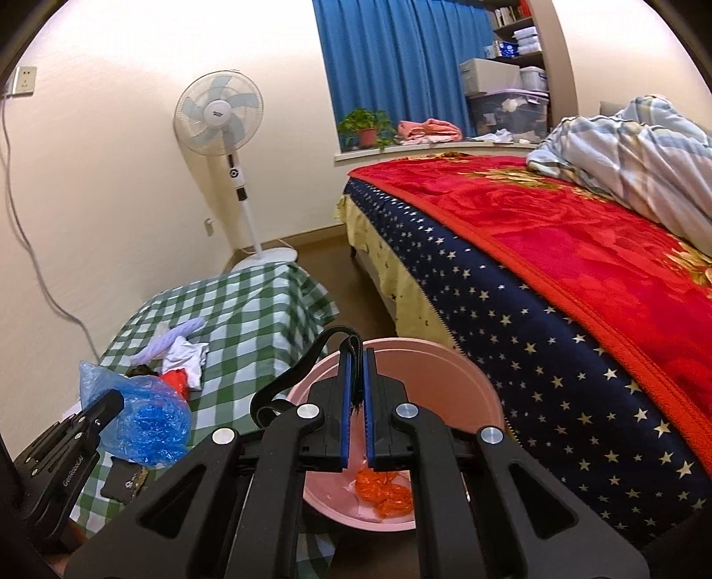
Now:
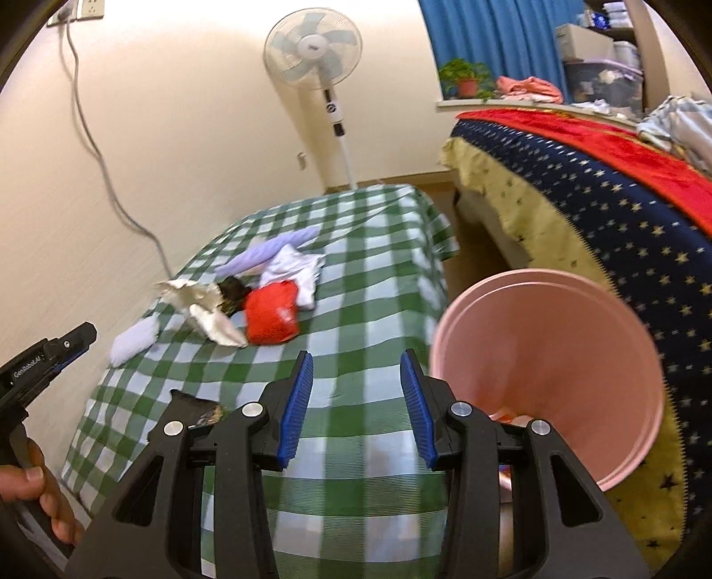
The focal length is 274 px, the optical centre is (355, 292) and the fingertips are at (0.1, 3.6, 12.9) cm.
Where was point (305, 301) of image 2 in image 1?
[194, 384]
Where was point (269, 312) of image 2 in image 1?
[167, 395]
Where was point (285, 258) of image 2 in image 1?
[178, 348]
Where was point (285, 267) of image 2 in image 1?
[178, 356]
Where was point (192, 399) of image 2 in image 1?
[126, 463]
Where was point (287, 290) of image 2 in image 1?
[179, 377]
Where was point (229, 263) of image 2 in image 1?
[137, 356]
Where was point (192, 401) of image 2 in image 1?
[126, 465]
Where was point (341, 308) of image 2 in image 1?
[219, 389]
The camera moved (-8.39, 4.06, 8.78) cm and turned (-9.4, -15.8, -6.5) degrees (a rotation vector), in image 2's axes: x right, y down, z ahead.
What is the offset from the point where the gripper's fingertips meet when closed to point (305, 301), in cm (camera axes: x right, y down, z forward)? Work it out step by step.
In image 1: (194, 384)
Lens distortion: too large to triangulate
Depth by eye ≈ 30.5 cm
Right of the camera = (x - centre x) · depth / focal length = (305 - 355) · 30.5 / 274 = -5.6 cm
Down from the camera = (y - centre y) · depth / focal length = (301 - 292) · 30.5 / 274 = 1.0 cm
Offset = (right, down, depth) - fingertips = (-5.6, 1.0, 30.5) - (0.1, 3.6, 12.9) = (-5.7, -2.6, 17.6) cm
Between the fingers? no
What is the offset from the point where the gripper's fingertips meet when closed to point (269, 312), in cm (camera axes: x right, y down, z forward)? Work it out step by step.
In image 1: (167, 395)
Lens distortion: too large to triangulate
Depth by eye ≈ 27.0 cm
Right of the camera ≈ -8.8 cm
Down from the camera ≈ 2.0 cm
Offset = (right, down, depth) - fingertips = (-8.8, 2.0, 27.0) - (0.1, 3.6, 12.9) = (-8.9, -1.6, 14.1) cm
Between the fingers? no
